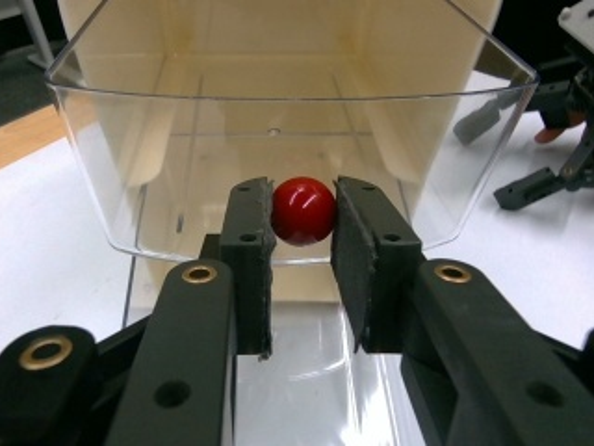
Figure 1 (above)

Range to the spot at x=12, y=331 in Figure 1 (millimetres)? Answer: About 218 millimeters.
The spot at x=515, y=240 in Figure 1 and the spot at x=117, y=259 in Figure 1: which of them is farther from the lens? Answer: The spot at x=515, y=240 in Figure 1.
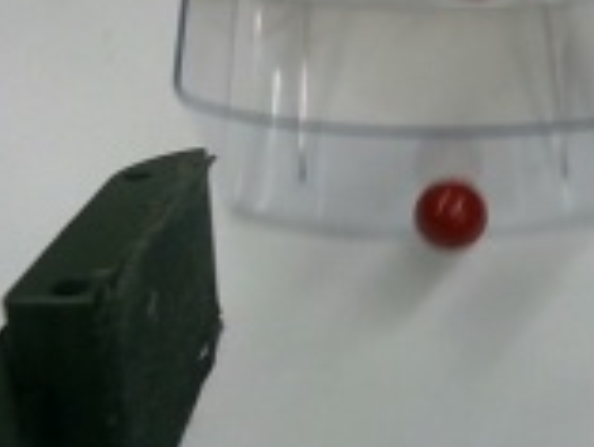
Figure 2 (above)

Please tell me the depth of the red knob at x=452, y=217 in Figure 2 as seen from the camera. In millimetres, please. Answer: About 187 millimeters.
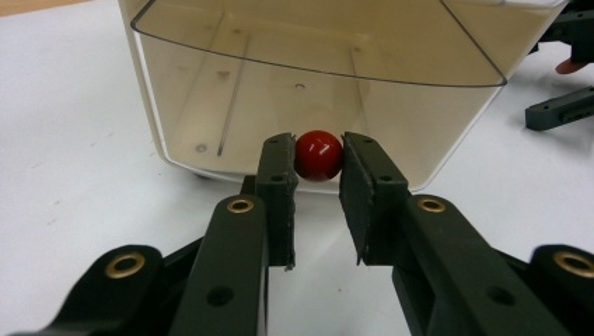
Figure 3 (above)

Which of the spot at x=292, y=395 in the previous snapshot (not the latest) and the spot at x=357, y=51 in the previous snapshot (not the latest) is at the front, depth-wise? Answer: The spot at x=292, y=395 in the previous snapshot (not the latest).
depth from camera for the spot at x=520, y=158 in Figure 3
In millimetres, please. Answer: About 211 millimeters.
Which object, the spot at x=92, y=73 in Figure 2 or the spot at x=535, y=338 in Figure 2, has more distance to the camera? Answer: The spot at x=92, y=73 in Figure 2.
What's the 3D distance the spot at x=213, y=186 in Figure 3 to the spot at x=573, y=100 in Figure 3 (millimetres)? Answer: About 250 millimeters.
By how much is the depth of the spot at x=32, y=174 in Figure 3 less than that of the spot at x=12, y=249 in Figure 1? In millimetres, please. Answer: 116 millimeters.
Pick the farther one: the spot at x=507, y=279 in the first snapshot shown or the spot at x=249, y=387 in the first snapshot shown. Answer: The spot at x=507, y=279 in the first snapshot shown.
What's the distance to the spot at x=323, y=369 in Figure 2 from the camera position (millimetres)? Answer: About 204 millimeters.
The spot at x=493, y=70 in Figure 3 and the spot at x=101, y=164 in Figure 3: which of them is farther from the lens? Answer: The spot at x=101, y=164 in Figure 3.
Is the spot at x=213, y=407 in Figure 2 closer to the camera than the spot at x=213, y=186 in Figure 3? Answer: No.
